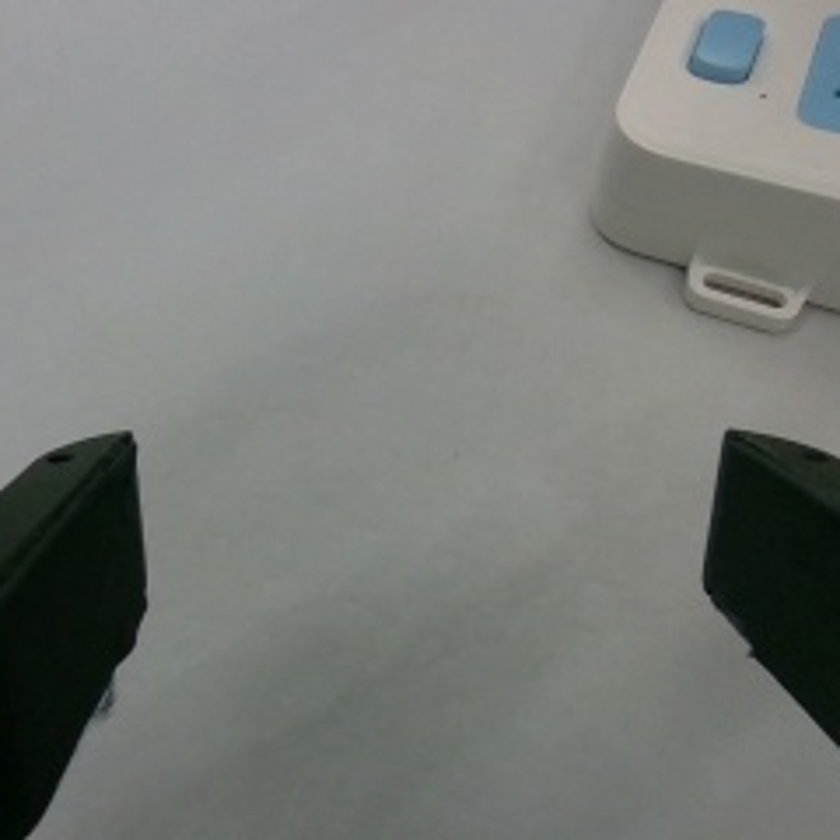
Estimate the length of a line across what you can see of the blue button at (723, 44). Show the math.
True size ≈ 1.1 cm
Endpoints: (697, 36), (753, 55)
Size in pixels = √((753 − 697)² + (55 − 36)²) = 59 px
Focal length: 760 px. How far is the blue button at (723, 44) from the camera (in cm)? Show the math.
Distance = focal length × true size ÷ size in pixels = 760 × 1.1 ÷ 59 = 14.2 cm
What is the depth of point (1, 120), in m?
0.204
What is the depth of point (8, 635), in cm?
6.3
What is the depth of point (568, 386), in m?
0.150
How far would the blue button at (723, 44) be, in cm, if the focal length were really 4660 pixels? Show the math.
Distance = focal length × true size ÷ size in pixels = 4660 × 1.1 ÷ 59 = 86.9 cm
